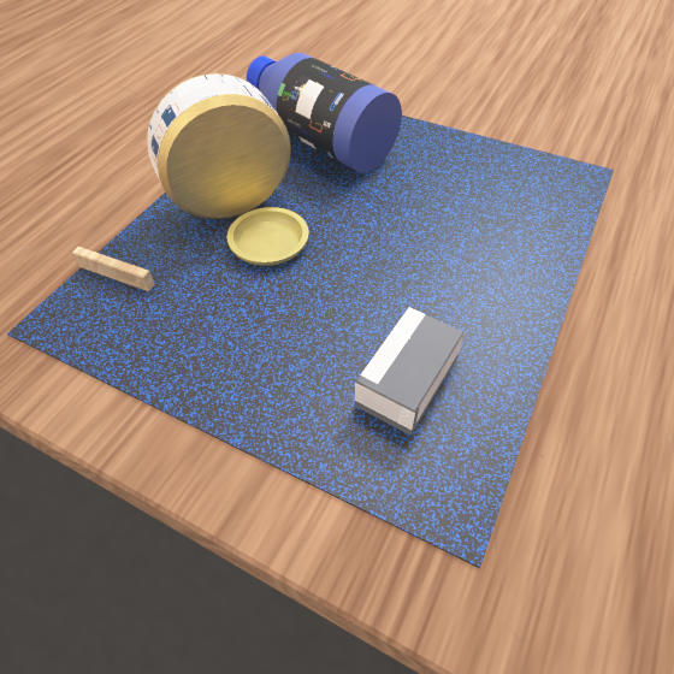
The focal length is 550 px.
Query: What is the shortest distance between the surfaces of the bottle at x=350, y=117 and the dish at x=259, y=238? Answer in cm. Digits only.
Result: 5.5
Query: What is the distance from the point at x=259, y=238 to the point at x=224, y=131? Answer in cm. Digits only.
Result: 6.9
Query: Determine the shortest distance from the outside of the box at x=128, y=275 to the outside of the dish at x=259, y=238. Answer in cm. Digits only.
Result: 5.1
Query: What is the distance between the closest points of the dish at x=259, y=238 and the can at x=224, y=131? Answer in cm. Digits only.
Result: 0.4
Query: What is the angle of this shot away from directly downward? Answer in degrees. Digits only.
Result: 38
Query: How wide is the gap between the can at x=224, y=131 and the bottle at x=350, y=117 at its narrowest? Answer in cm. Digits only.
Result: 2.7
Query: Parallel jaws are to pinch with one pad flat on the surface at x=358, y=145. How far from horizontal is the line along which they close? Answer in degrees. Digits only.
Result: 0
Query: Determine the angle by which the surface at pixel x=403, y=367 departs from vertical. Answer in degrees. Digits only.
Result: 90
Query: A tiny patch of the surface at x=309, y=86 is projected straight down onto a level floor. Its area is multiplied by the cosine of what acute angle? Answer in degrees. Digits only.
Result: 33
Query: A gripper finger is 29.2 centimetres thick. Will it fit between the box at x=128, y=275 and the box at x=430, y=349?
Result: nope
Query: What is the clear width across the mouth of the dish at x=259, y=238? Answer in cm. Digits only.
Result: 4.4
